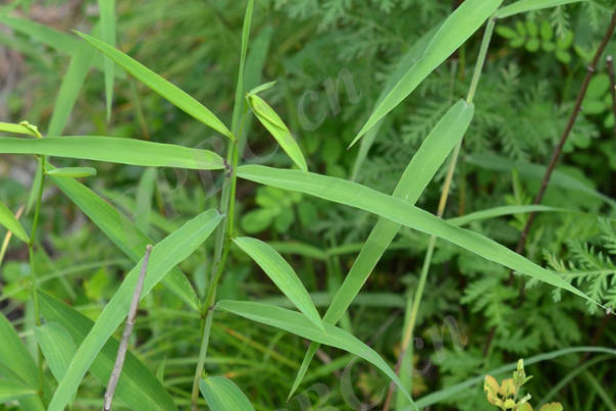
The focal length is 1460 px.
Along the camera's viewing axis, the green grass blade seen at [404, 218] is 67.3 centimetres out.
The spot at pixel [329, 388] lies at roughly 99.3 centimetres from the camera.
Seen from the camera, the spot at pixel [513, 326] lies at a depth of 94.8 centimetres.
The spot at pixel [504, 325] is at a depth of 90.8 centimetres.
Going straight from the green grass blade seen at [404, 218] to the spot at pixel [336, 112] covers 39.3 centimetres.
